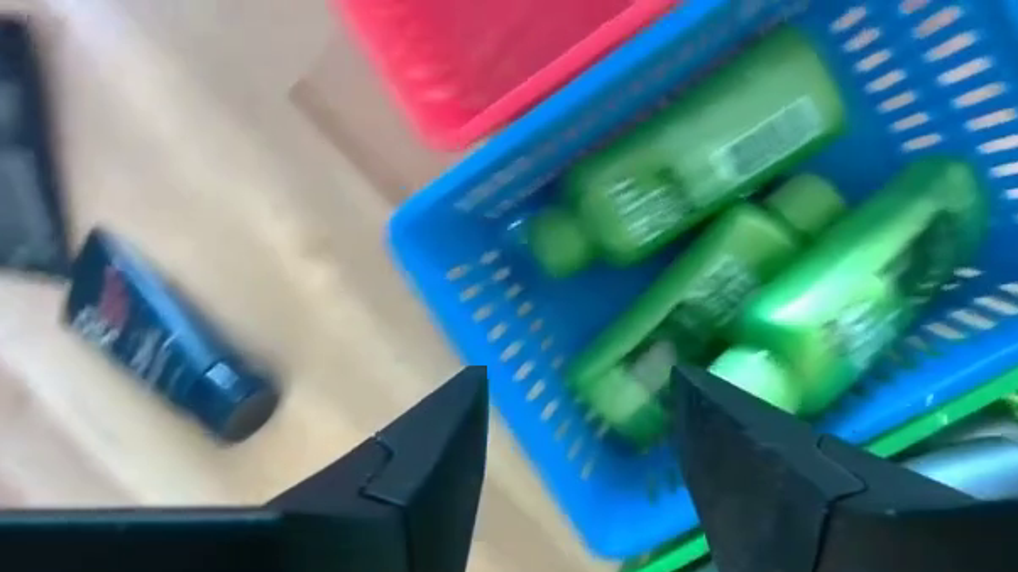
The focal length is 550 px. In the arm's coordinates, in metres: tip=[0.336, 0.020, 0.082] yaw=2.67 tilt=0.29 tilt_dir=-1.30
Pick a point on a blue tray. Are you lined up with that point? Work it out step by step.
Blue tray: pixel (949, 70)
Going straight down, the gripper lands at: (616, 333)
Offset right in the image: about 0.084 m
Offset up in the image: about 0.073 m
Image right, in the arm's axes = (cos(yaw), sin(yaw)) = (cos(2.67), sin(2.67)) = (-0.891, 0.454)
Image up, in the arm's axes = (-sin(yaw), cos(yaw)) = (-0.454, -0.891)
Move = offset right * image right + offset up * image up = 0.084 * (-0.891, 0.454) + 0.073 * (-0.454, -0.891) = (-0.108, -0.027) m
New position = tip + move = (0.336, 0.020) + (-0.108, -0.027) = (0.228, -0.007) m
Distance to move = sqrt((-0.108)^2 + (-0.027)^2) = 0.111 m
Lined up (within 0.02 m)? 0.111 >= 0.02, so no
